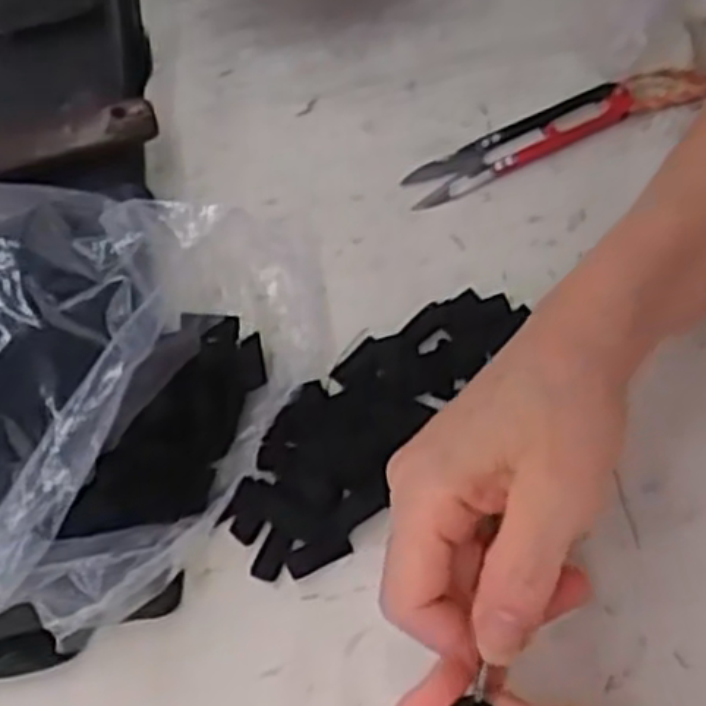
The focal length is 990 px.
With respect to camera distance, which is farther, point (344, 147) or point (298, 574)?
point (344, 147)

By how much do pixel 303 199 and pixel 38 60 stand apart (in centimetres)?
15.5

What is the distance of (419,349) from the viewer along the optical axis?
39.4 cm

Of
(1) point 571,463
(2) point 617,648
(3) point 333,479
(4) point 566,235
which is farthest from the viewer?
(4) point 566,235

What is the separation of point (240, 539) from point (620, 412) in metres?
0.153

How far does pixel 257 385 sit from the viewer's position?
39.0cm

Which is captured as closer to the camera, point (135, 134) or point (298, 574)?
point (298, 574)

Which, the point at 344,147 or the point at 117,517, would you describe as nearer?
the point at 117,517

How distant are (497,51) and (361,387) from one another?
185 millimetres

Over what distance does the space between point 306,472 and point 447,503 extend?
0.102m

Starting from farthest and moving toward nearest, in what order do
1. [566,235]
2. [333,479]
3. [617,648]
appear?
[566,235]
[333,479]
[617,648]

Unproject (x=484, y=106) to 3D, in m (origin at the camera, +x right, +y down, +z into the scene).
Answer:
(0.060, -0.113, 0.448)

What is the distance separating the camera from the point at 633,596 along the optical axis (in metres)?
0.344

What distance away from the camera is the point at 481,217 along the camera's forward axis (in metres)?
0.421

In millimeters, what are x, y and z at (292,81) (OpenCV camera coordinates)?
(-29, -131, 476)

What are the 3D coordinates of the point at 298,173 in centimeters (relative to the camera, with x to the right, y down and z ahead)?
(-2.5, -8.1, 44.8)

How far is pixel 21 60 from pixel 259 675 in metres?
0.315

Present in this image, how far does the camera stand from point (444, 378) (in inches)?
15.17

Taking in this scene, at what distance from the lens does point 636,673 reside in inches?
13.16

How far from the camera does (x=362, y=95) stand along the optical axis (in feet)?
1.526

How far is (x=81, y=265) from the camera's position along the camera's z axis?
0.354 meters

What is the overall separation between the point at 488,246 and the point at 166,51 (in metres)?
0.203

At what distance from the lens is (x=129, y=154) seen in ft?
1.434
